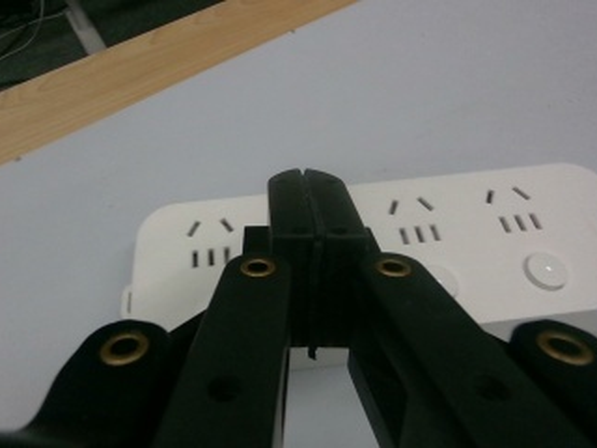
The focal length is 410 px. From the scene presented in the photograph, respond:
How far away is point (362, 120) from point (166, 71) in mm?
157

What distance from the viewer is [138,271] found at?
0.514 ft

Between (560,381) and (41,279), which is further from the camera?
(41,279)

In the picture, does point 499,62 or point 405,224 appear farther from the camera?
point 499,62

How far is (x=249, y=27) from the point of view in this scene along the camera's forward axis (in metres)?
0.327

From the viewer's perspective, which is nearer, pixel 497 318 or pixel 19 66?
pixel 497 318

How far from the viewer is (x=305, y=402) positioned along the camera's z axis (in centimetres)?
16.4

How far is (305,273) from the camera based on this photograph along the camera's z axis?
0.085m

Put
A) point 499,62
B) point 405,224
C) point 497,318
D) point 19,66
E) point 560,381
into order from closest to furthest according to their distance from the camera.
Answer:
point 560,381
point 497,318
point 405,224
point 499,62
point 19,66

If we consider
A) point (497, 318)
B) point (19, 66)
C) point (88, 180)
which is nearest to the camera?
point (497, 318)

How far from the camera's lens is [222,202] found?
6.91 inches

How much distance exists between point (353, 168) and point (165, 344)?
180 millimetres

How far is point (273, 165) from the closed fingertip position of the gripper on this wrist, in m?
0.125

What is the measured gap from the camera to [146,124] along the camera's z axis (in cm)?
24.8

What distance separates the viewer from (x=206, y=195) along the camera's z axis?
0.715ft

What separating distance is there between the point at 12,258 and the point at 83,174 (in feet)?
0.193

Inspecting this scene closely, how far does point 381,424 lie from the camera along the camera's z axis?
7.3 cm

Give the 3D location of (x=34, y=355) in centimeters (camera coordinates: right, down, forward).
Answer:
(-11.5, 5.8, 16.9)

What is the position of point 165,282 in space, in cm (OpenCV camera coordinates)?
(-5.2, 2.3, 15.4)

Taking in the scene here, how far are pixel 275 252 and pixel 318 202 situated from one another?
16 mm

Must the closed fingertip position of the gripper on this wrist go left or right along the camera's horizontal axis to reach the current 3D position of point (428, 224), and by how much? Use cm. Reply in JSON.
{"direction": "right", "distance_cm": 5.0}

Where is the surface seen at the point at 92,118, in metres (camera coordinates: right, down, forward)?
(-0.144, -0.074, 0.273)

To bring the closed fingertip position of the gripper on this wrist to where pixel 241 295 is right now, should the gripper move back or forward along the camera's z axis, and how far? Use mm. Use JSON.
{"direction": "back", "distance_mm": 43}

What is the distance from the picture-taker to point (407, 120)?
0.818ft

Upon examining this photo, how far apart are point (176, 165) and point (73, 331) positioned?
10.3 cm

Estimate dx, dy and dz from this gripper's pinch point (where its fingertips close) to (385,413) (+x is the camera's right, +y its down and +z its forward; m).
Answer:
(0.012, 0.031, -0.041)

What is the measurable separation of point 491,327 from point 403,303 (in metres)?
0.103
